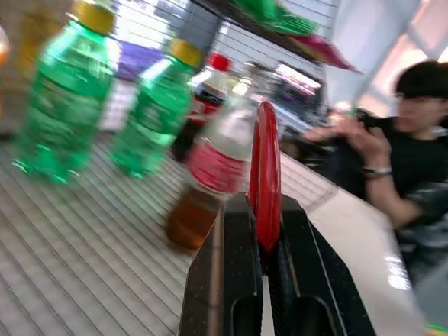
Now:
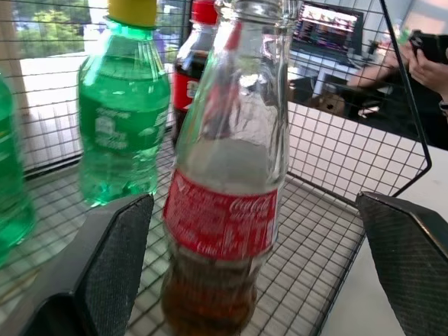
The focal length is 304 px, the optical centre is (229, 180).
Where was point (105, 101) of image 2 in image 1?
[156, 100]
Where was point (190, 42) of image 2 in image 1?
[203, 77]
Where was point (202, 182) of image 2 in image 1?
[216, 150]
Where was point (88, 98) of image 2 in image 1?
[148, 96]
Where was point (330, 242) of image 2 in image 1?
hidden
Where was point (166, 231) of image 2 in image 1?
[186, 175]
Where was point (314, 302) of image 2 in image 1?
hidden
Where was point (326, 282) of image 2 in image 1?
hidden
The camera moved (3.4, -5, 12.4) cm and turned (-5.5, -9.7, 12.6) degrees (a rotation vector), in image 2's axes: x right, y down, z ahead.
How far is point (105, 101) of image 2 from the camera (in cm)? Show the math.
Match in image 1: (156, 100)
Lens distortion: small
Corrected for the turn = (156, 100) rotated by (5.5, 9.7, -12.6) degrees = (189, 84)
Disparity in x = 189 - 105 = 84 px
Pixels from centre = 189 - 229 = -40 px
Depth = (focal length × move right - pixels from centre × move ahead) / disparity = (304 × 3.4 - (-40) × 12.4) / 84 = (1033.6 - (-496)) / 84 = 1529.6 / 84 = 18.2 cm
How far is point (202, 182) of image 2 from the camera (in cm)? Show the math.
Match in image 1: (216, 150)
Lens distortion: small
Corrected for the turn = (216, 150) rotated by (5.5, 9.7, -12.6) degrees = (258, 118)
Disparity in y = 118 - 182 = -64 px
Pixels from centre = 118 - 180 = -62 px
Depth = (focal length × move down - pixels from centre × move ahead) / disparity = (304 × (-5) - (-62) × 12.4) / (-64) = (-1520 - (-768.8)) / (-64) = -751.2 / (-64) = 11.7 cm
